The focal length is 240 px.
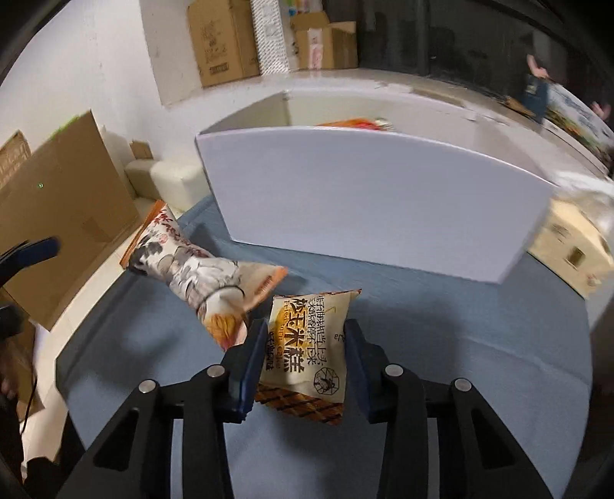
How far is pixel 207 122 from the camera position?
53.9 centimetres

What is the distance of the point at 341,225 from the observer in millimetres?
190

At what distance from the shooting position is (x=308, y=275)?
207mm

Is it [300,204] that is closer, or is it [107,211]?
[300,204]

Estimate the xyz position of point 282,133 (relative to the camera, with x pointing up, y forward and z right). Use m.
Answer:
(0.088, 0.140, -0.014)

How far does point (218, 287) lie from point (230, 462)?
126 mm

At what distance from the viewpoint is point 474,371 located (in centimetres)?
13.1

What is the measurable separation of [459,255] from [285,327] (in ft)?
0.525

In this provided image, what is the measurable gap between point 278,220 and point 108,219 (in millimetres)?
747

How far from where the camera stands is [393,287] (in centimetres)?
19.0

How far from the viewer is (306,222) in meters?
0.198

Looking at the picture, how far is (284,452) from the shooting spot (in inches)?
4.56

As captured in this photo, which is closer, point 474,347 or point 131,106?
point 474,347

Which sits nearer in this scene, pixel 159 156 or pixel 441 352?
pixel 441 352

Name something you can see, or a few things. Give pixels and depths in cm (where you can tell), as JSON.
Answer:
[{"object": "small yellow rice-cake snack packet", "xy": [307, 346], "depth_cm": 10.7}, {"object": "white box", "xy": [365, 207], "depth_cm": 17.0}, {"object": "tissue box", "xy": [572, 246]}, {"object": "blue table", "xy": [441, 346], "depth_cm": 15.1}]

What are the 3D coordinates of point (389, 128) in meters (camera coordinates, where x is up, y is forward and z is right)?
(0.189, 0.271, 0.120)

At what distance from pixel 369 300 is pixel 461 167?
0.124m

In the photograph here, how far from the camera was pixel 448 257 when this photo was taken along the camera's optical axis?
17.8 cm
